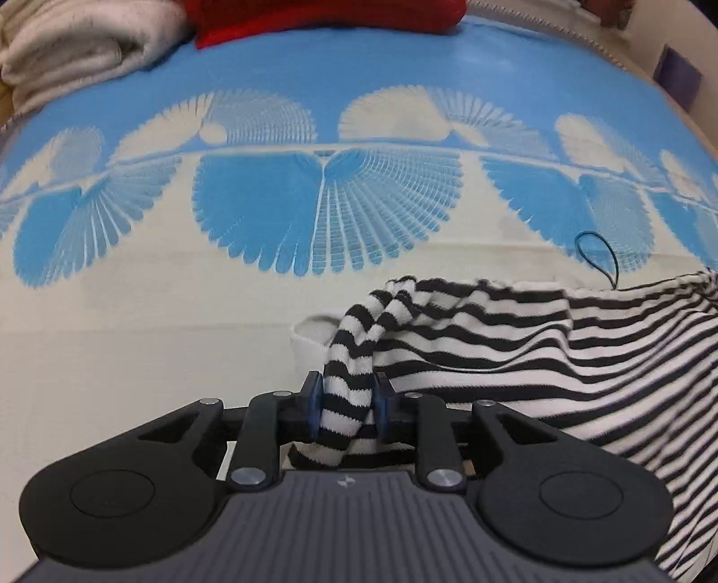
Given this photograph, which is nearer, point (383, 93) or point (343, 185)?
point (343, 185)

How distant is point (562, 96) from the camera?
43.2cm

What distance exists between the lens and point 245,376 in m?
0.211

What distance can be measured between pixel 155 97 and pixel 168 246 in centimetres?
33.3

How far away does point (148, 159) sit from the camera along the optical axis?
0.313 m

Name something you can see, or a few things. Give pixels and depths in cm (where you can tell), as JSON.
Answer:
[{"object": "blue-and-cream patterned bed cover", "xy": [180, 337], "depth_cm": 22.1}, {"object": "cream blanket", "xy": [76, 50]}, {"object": "black-and-white striped garment", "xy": [539, 341]}]

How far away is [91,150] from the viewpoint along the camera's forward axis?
0.332m

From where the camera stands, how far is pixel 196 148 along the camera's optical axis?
319mm

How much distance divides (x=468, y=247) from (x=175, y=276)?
0.243 meters

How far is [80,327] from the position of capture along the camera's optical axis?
219 mm

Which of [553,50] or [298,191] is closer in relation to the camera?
[298,191]

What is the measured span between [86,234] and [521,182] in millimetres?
465

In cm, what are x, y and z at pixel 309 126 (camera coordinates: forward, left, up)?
(33.6, 4.6, 19.2)

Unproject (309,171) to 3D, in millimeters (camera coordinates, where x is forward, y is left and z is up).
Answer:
(302, 39, 122)

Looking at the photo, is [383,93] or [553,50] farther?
[553,50]

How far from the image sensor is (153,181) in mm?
295

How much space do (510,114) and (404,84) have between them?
0.154 meters

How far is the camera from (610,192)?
0.320 m
